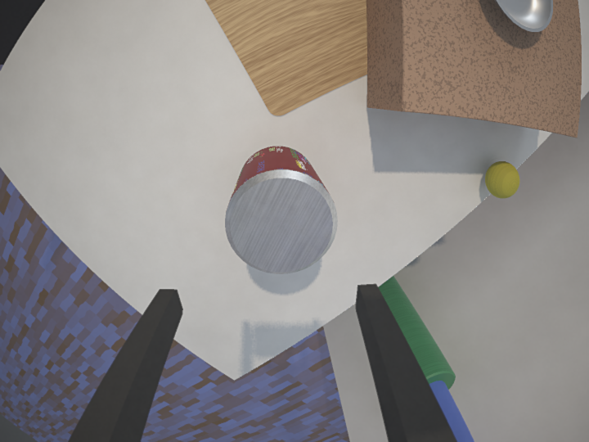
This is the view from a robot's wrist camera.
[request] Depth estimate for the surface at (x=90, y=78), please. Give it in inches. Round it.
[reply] ~9 inches
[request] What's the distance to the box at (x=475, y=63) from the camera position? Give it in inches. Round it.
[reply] ~7 inches
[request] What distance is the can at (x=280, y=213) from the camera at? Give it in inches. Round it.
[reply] ~7 inches
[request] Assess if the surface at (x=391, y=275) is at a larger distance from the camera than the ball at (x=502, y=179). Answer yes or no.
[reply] Yes
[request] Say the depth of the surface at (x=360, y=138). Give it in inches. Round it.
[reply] ~11 inches
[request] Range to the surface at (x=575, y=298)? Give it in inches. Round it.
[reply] ~15 inches
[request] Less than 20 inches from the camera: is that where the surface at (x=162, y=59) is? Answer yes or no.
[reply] Yes
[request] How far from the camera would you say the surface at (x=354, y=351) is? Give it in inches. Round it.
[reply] ~29 inches
